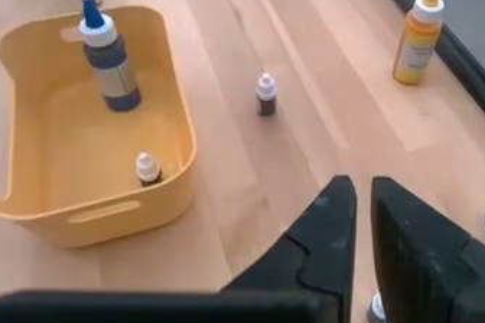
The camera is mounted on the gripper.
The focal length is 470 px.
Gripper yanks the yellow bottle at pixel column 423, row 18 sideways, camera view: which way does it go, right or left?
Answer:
left
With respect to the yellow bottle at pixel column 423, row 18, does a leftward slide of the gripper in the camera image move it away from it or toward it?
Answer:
away from it
